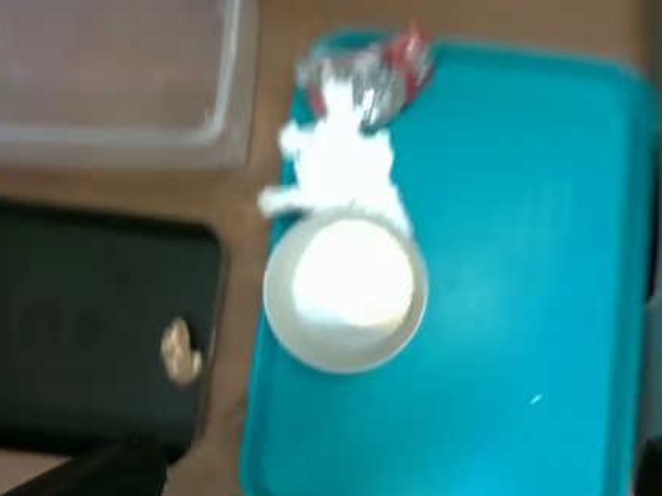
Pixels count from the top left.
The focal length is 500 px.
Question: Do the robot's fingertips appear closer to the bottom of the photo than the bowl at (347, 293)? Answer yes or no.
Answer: Yes.

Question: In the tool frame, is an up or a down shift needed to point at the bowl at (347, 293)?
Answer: To aim directly at the bowl at (347, 293), the end effector must shift, in its own frame, down.

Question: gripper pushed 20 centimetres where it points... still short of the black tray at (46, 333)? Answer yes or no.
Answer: yes

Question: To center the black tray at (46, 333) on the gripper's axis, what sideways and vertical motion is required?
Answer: Go 29.2 centimetres to the left and 14.8 centimetres down.

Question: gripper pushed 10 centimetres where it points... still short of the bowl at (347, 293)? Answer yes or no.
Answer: yes

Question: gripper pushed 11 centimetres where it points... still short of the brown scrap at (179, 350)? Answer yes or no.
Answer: yes

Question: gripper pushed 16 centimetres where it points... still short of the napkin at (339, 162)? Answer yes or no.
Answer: yes

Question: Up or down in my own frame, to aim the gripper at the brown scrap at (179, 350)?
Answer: Move down.

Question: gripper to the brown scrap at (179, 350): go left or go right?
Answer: Going by the photo, left.

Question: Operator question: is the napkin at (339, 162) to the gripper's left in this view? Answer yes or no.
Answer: yes

